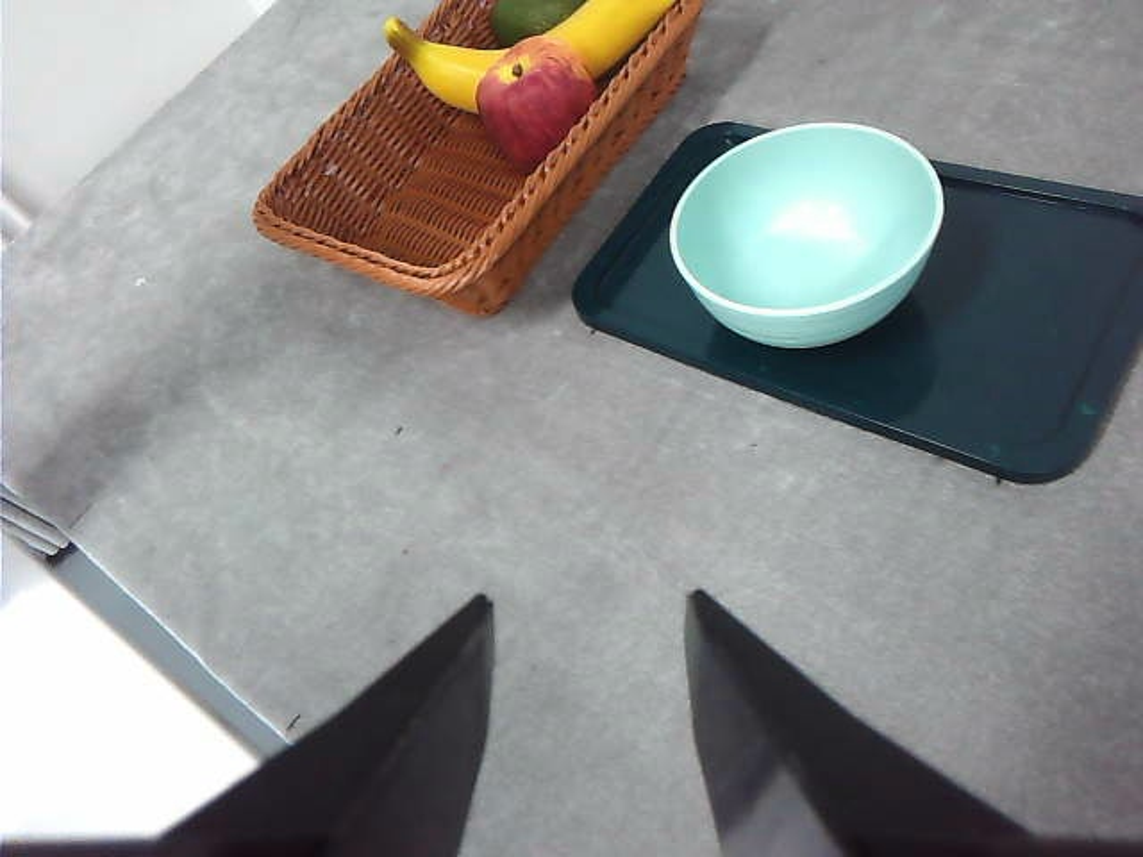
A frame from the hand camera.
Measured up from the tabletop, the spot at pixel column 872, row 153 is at 50 millimetres.
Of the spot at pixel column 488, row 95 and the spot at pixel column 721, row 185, the spot at pixel column 488, row 95 is higher.
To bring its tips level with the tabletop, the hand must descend 217 millimetres.
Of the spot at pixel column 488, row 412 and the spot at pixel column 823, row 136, the spot at pixel column 488, row 412 is lower.
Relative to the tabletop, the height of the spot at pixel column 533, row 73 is 77 millimetres.
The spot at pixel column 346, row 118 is 61 millimetres above the tabletop.
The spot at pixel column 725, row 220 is 37 millimetres above the tabletop.
